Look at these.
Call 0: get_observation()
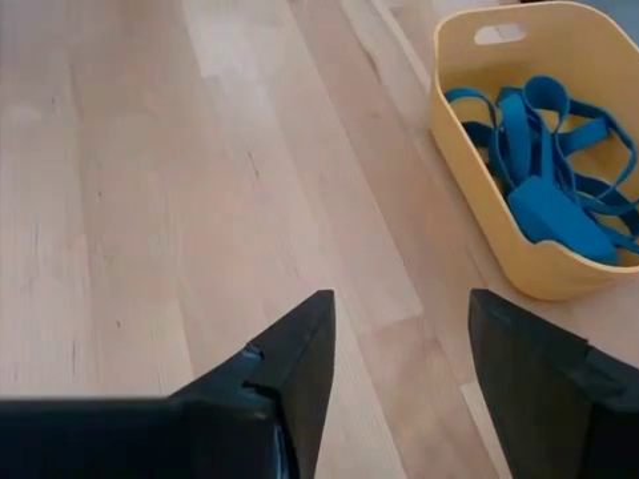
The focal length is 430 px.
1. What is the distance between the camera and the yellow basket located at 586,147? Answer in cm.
roughly 32.8 cm
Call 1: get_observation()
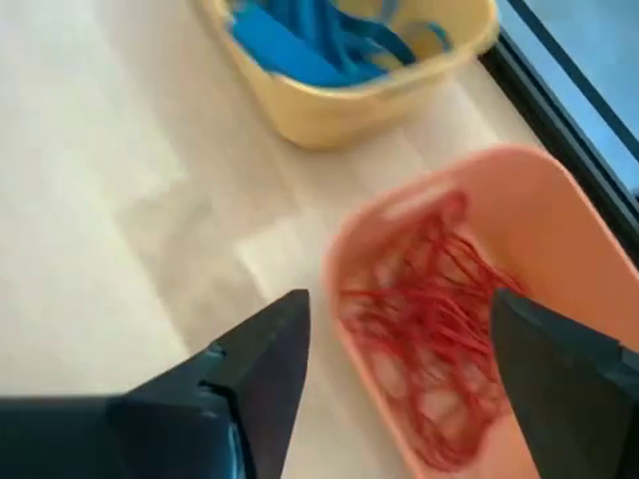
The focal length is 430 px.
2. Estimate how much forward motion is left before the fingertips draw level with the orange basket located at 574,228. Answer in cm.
roughly 12.5 cm
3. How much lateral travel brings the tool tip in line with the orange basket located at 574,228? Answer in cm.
10.6 cm to the right
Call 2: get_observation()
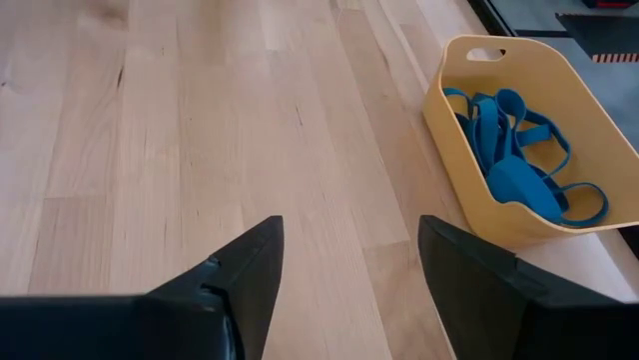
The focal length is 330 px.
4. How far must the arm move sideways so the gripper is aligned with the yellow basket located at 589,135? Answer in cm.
25.0 cm to the right
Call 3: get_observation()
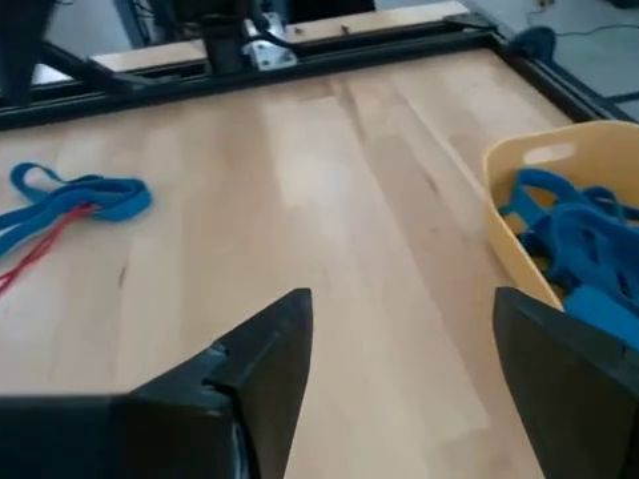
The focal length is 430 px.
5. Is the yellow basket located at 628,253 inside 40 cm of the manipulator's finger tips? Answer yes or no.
yes
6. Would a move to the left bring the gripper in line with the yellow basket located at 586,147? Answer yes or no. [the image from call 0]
no
